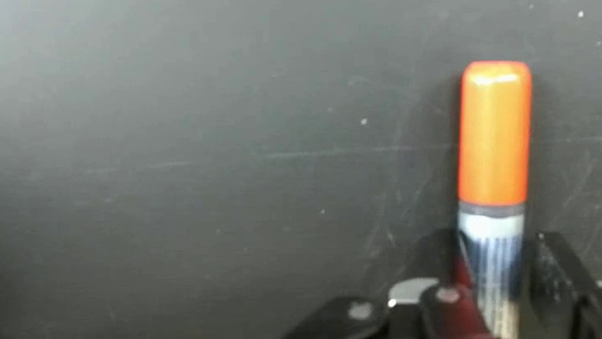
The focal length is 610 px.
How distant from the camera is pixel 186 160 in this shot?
176 mm

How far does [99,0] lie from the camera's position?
0.555 feet

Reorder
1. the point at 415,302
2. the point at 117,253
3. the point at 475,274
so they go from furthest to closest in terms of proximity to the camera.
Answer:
the point at 117,253 > the point at 475,274 > the point at 415,302

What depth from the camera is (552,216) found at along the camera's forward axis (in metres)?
0.169

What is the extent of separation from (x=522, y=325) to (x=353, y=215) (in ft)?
0.208

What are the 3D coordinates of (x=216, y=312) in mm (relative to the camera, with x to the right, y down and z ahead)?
(-25, 43, 185)

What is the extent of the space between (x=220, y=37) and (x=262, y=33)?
0.011m

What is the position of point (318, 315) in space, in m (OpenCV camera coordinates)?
(0.004, 0.029, 0.119)

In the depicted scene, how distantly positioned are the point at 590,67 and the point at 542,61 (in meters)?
0.014

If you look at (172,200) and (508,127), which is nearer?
(508,127)

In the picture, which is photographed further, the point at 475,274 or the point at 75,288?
the point at 75,288

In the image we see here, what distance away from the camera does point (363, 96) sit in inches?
6.60

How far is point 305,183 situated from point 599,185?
0.278ft

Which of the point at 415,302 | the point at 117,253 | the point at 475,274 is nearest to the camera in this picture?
the point at 415,302

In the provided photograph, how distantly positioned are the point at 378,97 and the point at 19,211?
0.346 feet

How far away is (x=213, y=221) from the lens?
0.179 metres

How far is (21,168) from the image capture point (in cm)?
18.1

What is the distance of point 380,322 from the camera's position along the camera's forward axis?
0.116 m

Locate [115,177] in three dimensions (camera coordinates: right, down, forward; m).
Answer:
(-0.051, 0.003, 0.179)

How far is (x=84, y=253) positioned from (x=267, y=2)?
0.089m

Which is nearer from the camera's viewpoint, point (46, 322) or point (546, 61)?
point (546, 61)

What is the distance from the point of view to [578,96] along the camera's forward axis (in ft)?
0.531

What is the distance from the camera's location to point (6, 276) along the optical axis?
0.188 meters
